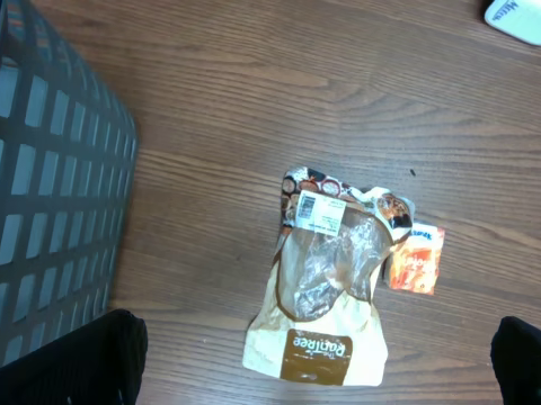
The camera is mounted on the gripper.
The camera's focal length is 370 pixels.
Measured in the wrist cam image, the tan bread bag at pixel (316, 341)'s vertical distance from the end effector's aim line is twenty-two centimetres down.
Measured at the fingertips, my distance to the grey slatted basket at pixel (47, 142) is twenty centimetres.
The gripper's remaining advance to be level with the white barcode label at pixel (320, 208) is twenty-seven centimetres.
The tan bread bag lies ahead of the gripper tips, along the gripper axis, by twenty centimetres.
